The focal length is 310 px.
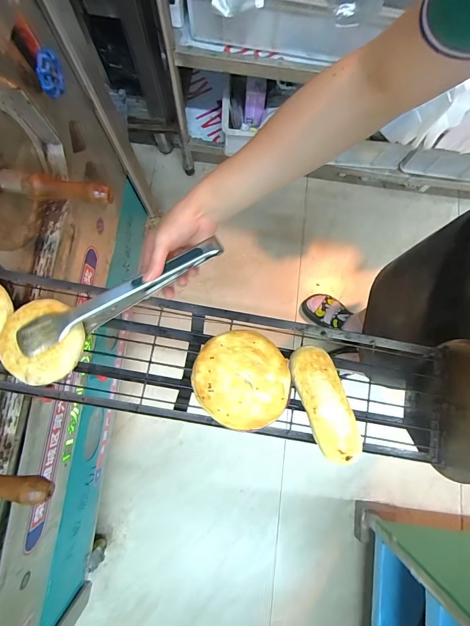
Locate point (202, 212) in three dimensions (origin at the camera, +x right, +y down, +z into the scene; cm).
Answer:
(-3.9, -12.2, 37.6)

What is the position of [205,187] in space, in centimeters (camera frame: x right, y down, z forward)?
(-3.4, -14.7, 36.5)

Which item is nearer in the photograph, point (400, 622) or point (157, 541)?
point (400, 622)

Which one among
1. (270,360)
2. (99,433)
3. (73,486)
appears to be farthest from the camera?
(99,433)

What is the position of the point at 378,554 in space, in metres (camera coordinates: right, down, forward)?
(0.409, 0.689, 0.890)

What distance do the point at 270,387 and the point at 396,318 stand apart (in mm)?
428

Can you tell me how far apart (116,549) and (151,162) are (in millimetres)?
1372

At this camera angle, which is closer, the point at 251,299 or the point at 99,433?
the point at 99,433

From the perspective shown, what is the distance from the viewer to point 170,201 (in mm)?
1216

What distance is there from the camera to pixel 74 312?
0.39 meters

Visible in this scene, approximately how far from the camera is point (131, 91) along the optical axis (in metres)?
1.00

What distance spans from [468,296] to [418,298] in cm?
13.1

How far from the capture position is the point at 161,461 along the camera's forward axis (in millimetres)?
1040

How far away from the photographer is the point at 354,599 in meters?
1.00

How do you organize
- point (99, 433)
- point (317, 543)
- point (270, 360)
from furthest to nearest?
point (317, 543) > point (99, 433) > point (270, 360)

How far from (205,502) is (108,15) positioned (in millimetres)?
1428

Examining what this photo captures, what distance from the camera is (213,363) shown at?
1.208 feet

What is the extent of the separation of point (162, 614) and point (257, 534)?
0.39 m

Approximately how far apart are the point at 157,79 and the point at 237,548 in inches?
60.28

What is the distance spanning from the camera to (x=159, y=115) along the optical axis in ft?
3.59

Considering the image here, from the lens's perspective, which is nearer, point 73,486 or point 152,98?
point 73,486

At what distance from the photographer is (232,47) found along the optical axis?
27.72 inches

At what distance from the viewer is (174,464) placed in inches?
41.10
